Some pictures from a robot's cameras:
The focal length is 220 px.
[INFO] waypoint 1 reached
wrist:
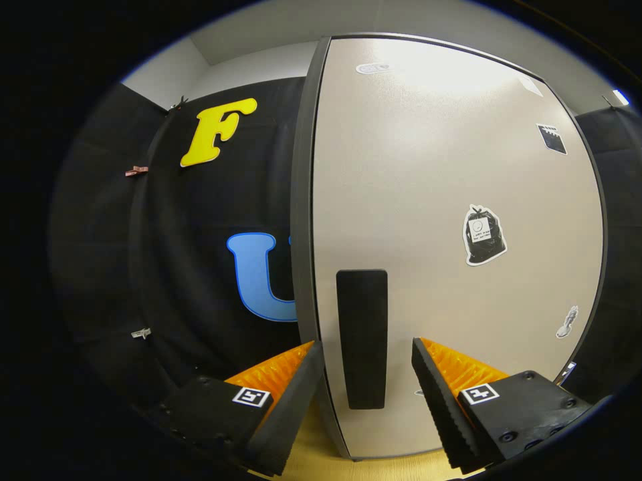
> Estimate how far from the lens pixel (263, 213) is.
60.2 cm.
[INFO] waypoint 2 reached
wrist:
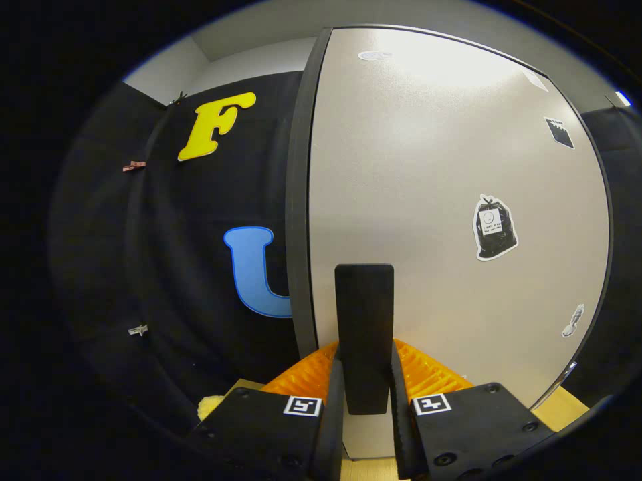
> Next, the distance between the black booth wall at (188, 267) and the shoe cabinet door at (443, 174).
69.9 cm.
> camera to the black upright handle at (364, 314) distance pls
11.6 cm.
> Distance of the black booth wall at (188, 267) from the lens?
59.4 cm.
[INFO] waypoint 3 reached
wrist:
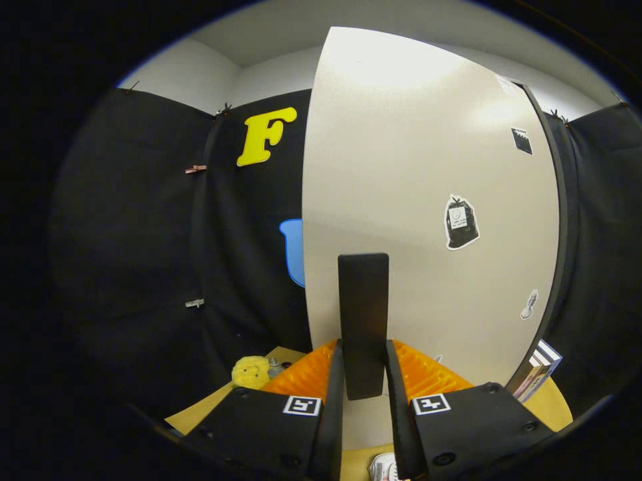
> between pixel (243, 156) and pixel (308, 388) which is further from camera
Pixel (243, 156).
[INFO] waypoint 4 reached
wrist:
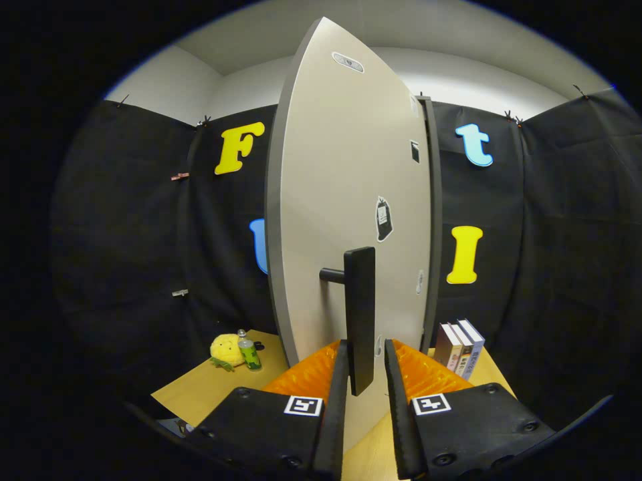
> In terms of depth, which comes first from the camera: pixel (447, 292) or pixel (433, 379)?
Pixel (433, 379).
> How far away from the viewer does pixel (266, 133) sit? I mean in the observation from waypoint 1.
59.3 cm.
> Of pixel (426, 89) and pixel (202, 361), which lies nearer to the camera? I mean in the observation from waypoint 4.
Pixel (426, 89).
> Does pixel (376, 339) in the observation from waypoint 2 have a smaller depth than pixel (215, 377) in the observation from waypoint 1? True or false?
True.
